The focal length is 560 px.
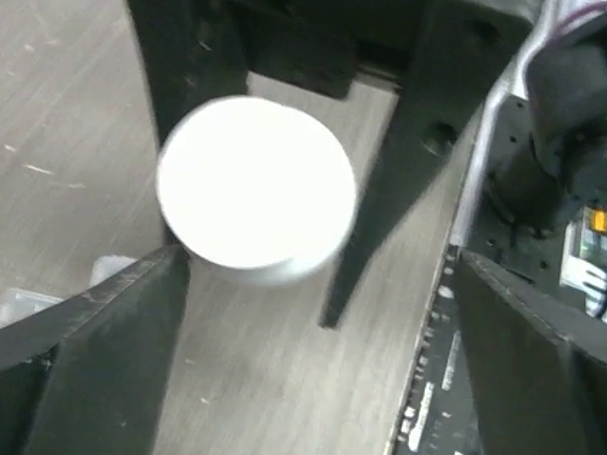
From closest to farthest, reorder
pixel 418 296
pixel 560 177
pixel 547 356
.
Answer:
pixel 547 356
pixel 560 177
pixel 418 296

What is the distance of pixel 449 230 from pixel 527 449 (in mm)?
307

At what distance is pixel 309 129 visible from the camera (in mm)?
130

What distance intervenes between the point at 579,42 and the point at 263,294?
0.235 m

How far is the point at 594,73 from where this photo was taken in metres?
0.289

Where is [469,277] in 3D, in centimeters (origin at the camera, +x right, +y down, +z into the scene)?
(4.0, 1.2, 13.4)

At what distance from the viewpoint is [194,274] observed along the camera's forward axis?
34.8cm

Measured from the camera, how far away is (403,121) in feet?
0.463

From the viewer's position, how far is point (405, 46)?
0.155 metres

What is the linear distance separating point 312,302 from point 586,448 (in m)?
0.279

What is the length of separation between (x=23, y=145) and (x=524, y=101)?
0.378 m

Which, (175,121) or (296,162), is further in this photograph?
(175,121)

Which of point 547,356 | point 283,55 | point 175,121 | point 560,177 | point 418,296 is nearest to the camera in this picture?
point 547,356

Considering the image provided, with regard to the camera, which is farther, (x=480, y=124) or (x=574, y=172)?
(x=480, y=124)

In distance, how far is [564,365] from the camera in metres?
0.083

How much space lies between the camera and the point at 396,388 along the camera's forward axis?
33.8cm

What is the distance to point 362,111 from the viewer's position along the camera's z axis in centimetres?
43.0

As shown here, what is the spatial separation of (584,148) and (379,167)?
19.6 centimetres

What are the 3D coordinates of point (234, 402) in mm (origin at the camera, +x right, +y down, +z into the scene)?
(-38, 97, 319)

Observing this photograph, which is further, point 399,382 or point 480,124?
point 480,124

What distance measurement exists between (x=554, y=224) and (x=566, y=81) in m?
0.116

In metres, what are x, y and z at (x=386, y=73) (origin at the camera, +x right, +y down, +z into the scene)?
(0.028, -0.052, 0.188)

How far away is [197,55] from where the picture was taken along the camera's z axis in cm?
15.0
